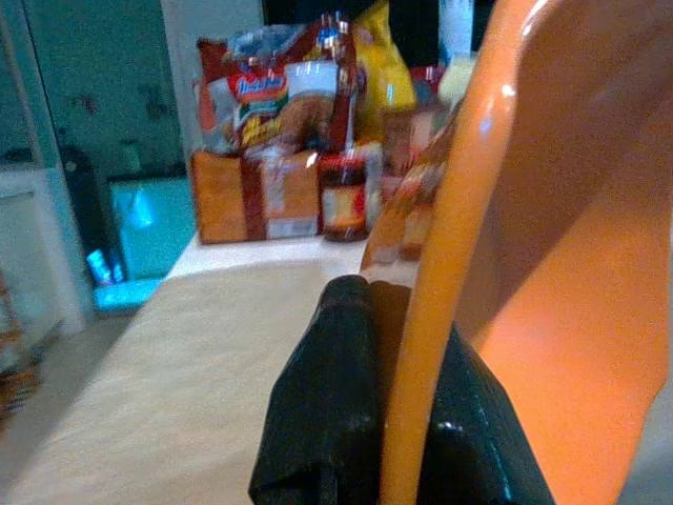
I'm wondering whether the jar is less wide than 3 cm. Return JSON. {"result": false}
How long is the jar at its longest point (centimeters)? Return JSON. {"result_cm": 10.8}
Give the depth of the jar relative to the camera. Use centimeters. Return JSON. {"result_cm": 52.0}
